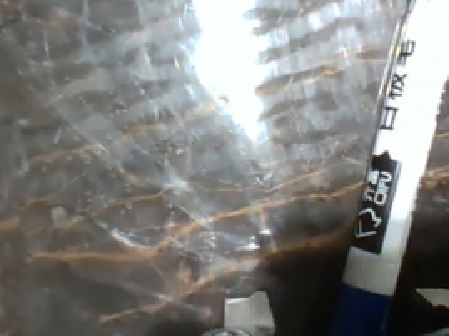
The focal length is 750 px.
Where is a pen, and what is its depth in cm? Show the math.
Location: (429, 27)
Opposite edges: (377, 121), (432, 135)
Size in the image = √((432 - 377)² + (135 - 121)²) = 57 px
Physical size ≈ 1.5 cm
Depth = focal length · physical size / size in the image = 750 · 1.5 / 57 = 19.7 cm
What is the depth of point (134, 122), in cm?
22.4
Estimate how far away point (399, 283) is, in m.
0.219
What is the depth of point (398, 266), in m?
0.207
